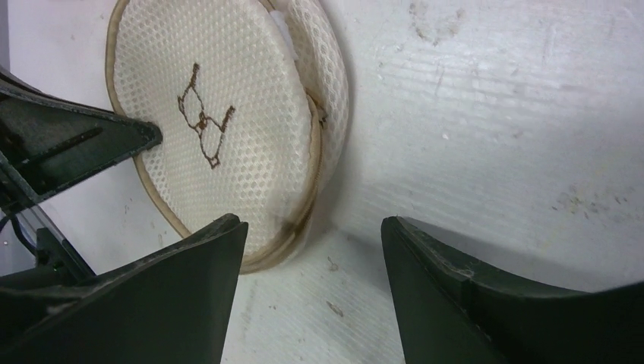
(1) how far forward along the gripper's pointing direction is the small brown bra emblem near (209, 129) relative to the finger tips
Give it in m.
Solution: 0.063 meters along the approach axis.
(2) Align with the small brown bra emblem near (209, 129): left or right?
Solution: The small brown bra emblem near (209, 129)? left.
